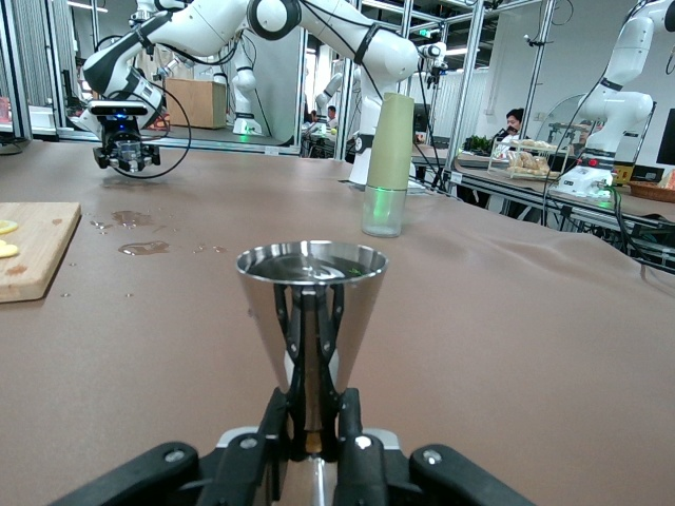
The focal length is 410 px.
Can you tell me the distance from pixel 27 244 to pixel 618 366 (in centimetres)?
62.6

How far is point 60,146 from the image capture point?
139.3 centimetres

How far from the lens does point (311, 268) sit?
0.138 metres

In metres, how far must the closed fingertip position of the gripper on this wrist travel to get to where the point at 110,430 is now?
0.153

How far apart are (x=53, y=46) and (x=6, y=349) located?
234.3cm

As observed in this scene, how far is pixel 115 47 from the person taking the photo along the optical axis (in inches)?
36.07

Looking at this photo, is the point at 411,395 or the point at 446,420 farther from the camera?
the point at 411,395

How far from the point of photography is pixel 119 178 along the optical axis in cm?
96.2

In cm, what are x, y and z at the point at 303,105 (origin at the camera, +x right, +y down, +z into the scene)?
(-22.4, -89.6, 241.2)

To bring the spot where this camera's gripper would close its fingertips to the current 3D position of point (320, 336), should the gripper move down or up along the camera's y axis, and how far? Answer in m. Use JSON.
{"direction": "up", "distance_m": 0.041}

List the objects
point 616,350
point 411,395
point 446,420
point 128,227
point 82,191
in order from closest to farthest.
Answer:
point 446,420 → point 411,395 → point 616,350 → point 128,227 → point 82,191

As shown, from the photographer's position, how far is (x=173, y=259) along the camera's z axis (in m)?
0.508

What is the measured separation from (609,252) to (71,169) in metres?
1.200

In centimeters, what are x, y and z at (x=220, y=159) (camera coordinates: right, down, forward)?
(-43.6, -35.5, 148.3)

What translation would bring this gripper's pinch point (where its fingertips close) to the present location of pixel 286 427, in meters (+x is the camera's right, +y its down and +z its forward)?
(-0.008, -0.004, -0.025)

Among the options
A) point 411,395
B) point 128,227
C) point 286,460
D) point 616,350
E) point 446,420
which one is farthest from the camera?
point 128,227

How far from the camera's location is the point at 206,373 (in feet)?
0.988

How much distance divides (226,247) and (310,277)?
46.8 cm

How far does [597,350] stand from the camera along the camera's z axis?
15.74 inches

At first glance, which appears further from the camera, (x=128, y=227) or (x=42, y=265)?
(x=128, y=227)

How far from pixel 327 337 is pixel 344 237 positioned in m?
0.575

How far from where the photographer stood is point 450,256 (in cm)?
64.5

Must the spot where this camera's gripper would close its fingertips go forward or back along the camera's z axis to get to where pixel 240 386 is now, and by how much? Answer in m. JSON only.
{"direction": "forward", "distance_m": 0.128}

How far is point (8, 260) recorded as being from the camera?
41.0 centimetres

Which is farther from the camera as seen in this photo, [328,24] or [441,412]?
[328,24]

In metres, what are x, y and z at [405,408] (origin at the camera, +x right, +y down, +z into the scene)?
(0.046, 0.107, 0.288)
